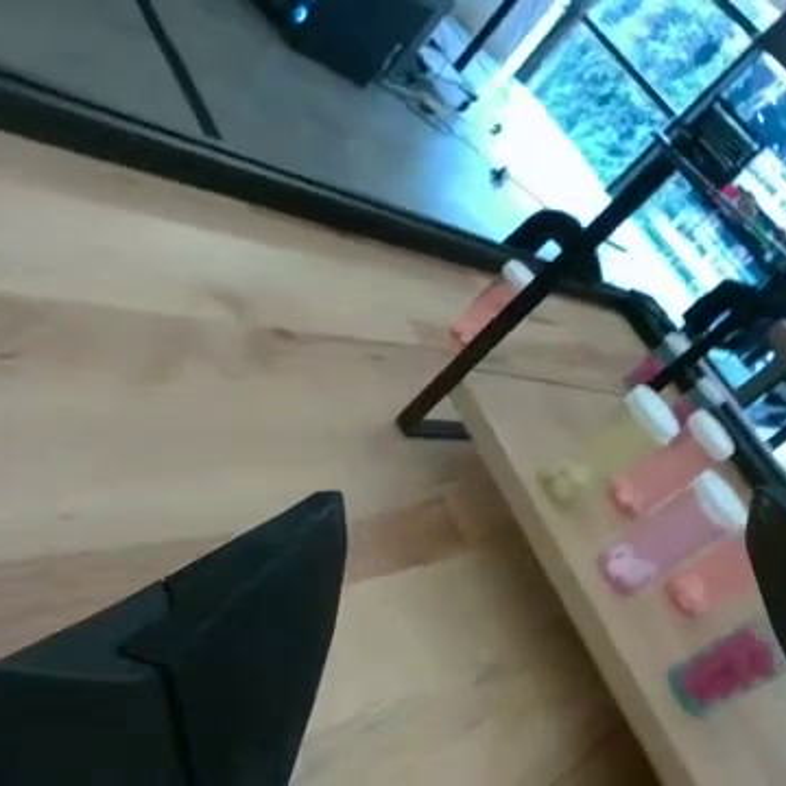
which direction should the gripper slide sideways so it gets farther from the white cap at (653, 413)?
Left.
How should the gripper move sideways to get away from the pink bottle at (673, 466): to the left or to the right?
Left.
